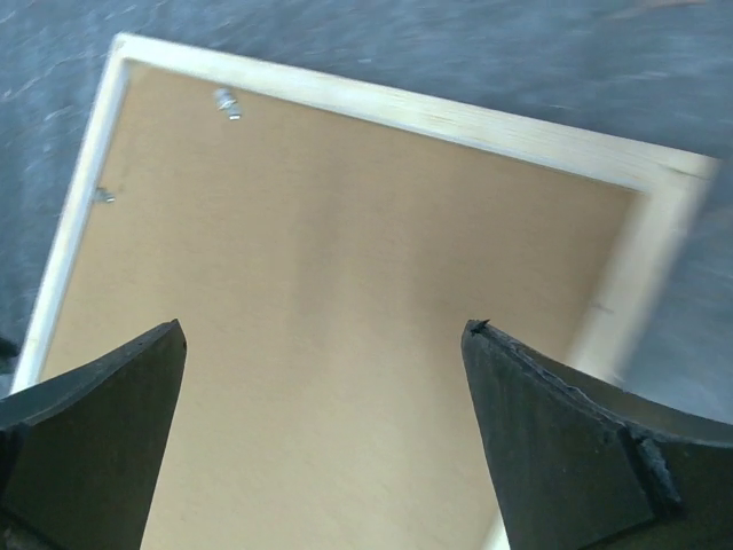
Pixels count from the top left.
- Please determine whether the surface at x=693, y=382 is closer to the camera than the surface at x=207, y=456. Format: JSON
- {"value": true}
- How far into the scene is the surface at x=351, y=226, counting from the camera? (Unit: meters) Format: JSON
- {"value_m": 0.259}
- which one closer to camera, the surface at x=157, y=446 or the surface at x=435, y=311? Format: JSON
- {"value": "surface at x=157, y=446"}
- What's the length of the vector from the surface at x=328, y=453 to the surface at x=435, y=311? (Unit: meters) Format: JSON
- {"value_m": 0.094}
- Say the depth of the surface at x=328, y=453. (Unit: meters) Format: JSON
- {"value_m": 0.256}
